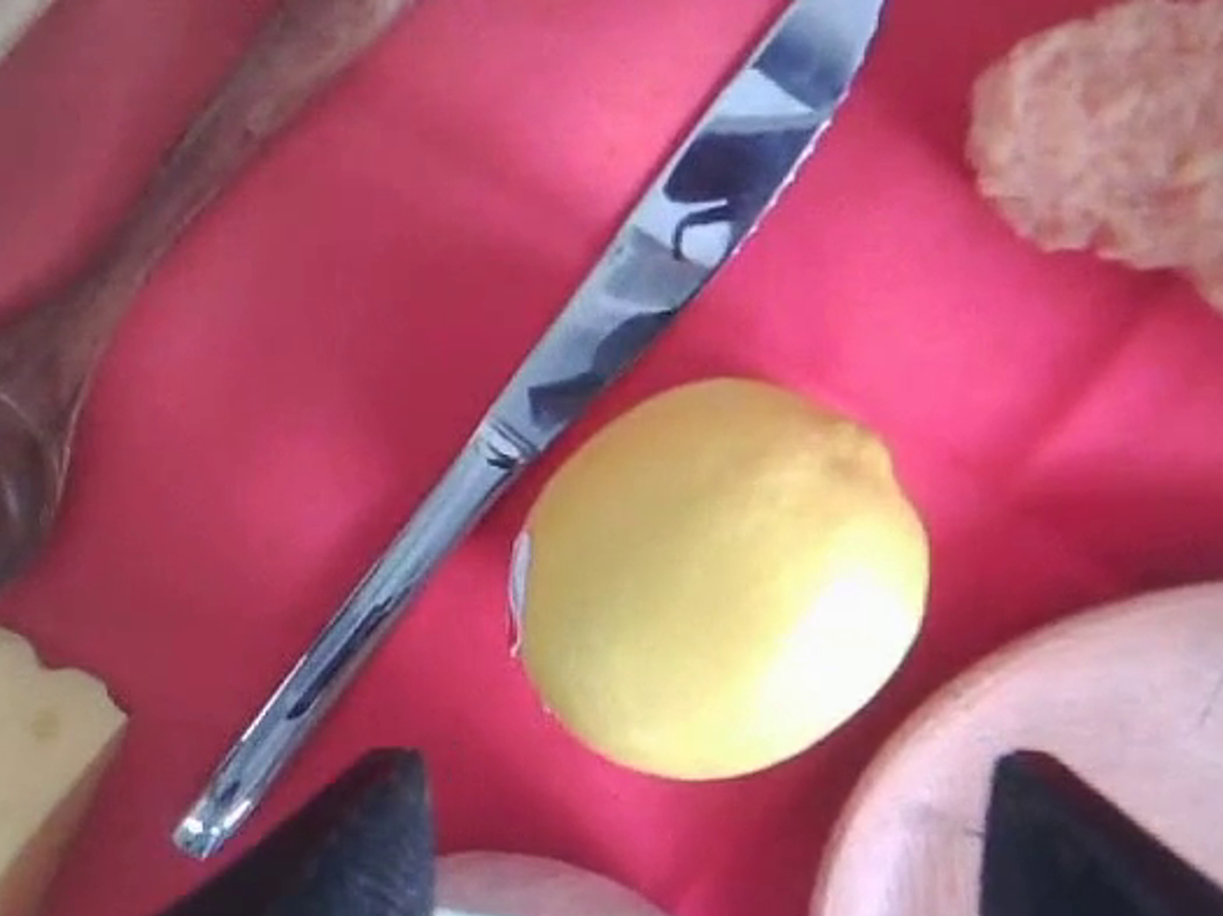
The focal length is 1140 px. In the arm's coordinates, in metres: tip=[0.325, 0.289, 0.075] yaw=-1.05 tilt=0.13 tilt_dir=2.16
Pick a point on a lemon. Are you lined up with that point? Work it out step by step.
Lemon: at (720, 565)
Spot straight below the gripper: (745, 672)
Error right in the image ~ -0.004 m
Error up in the image ~ 0.014 m
Image right, in the arm's axes = (cos(yaw), sin(yaw)) = (cos(-1.05), sin(-1.05)) = (0.498, -0.867)
Image up, in the arm's axes = (-sin(yaw), cos(yaw)) = (0.867, 0.498)
Move = error right * image right + error up * image up = -0.004 * (0.498, -0.867) + 0.014 * (0.867, 0.498) = (0.010, 0.010) m
Goal = tip + move = (0.325, 0.289) + (0.010, 0.010) = (0.335, 0.299) m
Distance to move = sqrt(0.010**2 + 0.010**2) = 0.014 m
Lined up (within 0.02 m)? 0.014 < 0.02, so yes
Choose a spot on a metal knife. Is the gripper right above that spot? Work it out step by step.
Metal knife: at (741, 152)
Spot straight below the gripper: (745, 672)
Error right in the image ~ -0.007 m
Error up in the image ~ 0.063 m
Image right, in the arm's axes = (cos(yaw), sin(yaw)) = (cos(-1.05), sin(-1.05)) = (0.498, -0.867)
Image up, in the arm's axes = (-sin(yaw), cos(yaw)) = (0.867, 0.498)
Move = error right * image right + error up * image up = -0.007 * (0.498, -0.867) + 0.063 * (0.867, 0.498) = (0.051, 0.037) m
Goal = tip + move = (0.325, 0.289) + (0.051, 0.037) = (0.376, 0.326) m
Distance to move = sqrt(0.051**2 + 0.037**2) = 0.063 m
Lined up (within 0.02 m)? 0.063 >= 0.02, so no
